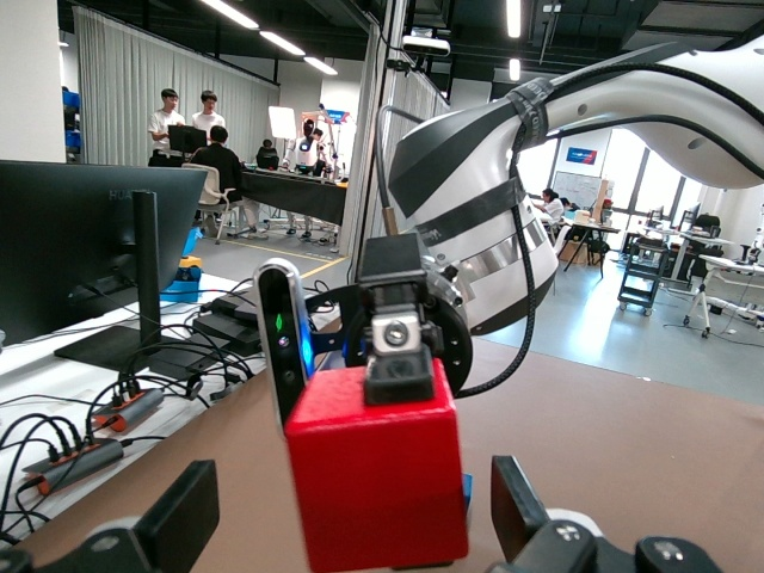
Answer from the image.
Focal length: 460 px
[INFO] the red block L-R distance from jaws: Right: 7 mm.
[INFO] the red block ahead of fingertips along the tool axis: 17 mm.
